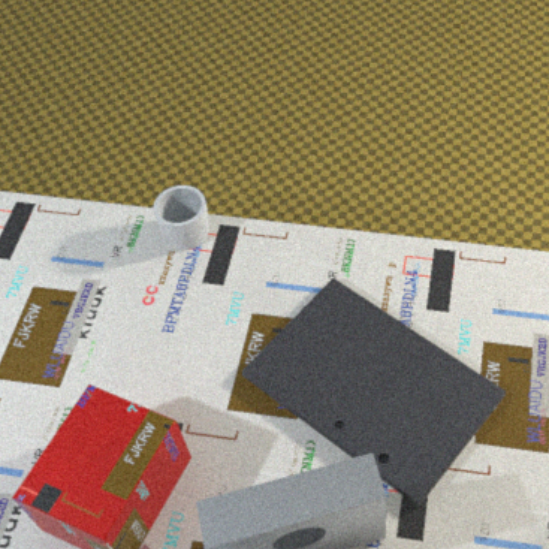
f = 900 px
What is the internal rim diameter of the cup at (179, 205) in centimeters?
4.5

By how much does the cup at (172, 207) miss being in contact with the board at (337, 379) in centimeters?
13.9

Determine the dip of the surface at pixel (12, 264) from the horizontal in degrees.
0

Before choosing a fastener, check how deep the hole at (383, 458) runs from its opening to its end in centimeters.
0.6

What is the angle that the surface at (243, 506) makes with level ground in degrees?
0

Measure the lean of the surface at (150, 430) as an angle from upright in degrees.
90

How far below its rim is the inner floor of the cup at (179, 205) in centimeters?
4.4

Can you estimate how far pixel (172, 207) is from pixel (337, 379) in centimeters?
26.4

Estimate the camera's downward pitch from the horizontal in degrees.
55

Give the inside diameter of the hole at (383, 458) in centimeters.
1.0

